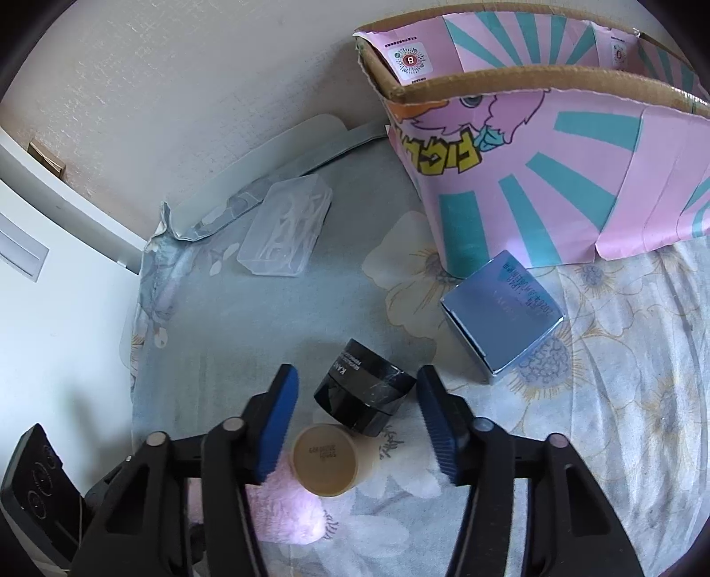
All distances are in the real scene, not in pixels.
1. Checking: how far is the spot at pixel (318, 130) from the spot at pixel (123, 352)?
12.6 inches
2. Please estimate how far the spot at pixel (334, 336) lies from the beige-lidded jar at (323, 465).
3.0 inches
3. Locate a small blue carton and estimate the distance from the camera (inches).
(501, 315), 3.6 inches
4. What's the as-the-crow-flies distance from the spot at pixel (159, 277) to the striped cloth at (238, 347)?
No striped cloth visible
5. I'm trying to figure out how much farther back the spot at pixel (190, 161) is than the spot at pixel (353, 526). Any idea?
4.8 inches
